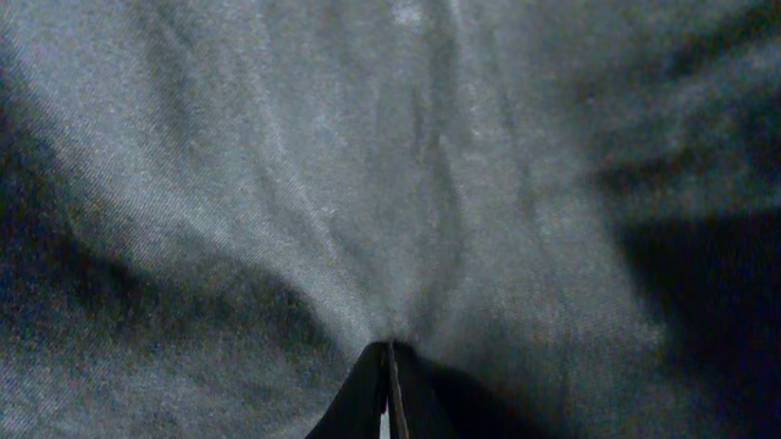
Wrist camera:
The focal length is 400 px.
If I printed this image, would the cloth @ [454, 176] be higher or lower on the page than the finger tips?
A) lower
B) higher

B)

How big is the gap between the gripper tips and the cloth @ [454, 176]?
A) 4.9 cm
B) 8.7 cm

A)

